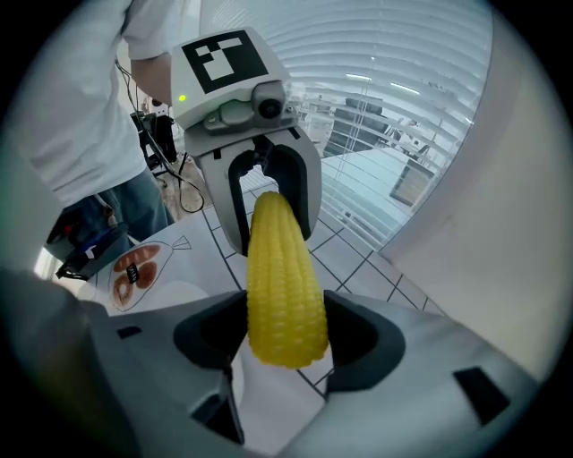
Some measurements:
Prompt: Compared with point (165,199), is point (233,267) closer to the camera?
Response: Yes.

Prompt: Looking at this photo, what's the depth of point (174,133) (inches)? Write numbers in words.
Response: Seventy-one inches.

Prompt: Figure out whether point (295,240) or point (372,222) is nearer the camera.
Response: Point (295,240).

Prompt: As seen in the photo, which lies farther from the camera: point (352,266) or point (354,173)?
Response: Point (354,173).

